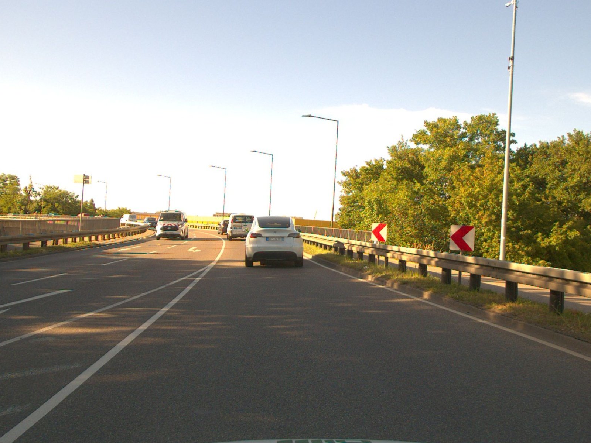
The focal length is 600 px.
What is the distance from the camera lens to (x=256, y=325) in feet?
28.8

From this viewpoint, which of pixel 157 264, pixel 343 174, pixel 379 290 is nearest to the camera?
pixel 379 290

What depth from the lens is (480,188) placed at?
90.9 ft

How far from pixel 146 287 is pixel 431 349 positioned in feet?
27.3

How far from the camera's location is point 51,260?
72.1 feet

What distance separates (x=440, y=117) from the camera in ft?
144

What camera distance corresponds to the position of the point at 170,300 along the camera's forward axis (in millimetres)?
11410

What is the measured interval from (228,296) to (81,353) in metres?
5.30

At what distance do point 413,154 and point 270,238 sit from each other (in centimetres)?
2343

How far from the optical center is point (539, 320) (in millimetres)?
8665

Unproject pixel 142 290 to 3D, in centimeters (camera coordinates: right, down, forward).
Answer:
(-336, 144, 1306)

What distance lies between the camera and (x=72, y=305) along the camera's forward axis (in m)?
10.8

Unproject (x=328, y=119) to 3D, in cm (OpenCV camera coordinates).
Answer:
(241, -705, 4307)

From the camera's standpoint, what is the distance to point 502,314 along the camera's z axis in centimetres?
941

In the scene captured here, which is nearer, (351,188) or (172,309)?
(172,309)

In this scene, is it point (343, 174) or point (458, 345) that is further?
point (343, 174)

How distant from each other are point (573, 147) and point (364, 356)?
35192mm

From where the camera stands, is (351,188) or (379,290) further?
(351,188)

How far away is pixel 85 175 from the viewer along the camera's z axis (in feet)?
102

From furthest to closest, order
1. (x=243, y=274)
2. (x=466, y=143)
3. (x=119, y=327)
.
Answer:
1. (x=466, y=143)
2. (x=243, y=274)
3. (x=119, y=327)

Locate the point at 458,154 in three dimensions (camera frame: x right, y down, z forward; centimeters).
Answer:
(1034, -403, 3785)

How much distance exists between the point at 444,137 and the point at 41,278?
32.9 m

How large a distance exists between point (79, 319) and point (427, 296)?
6.71 metres
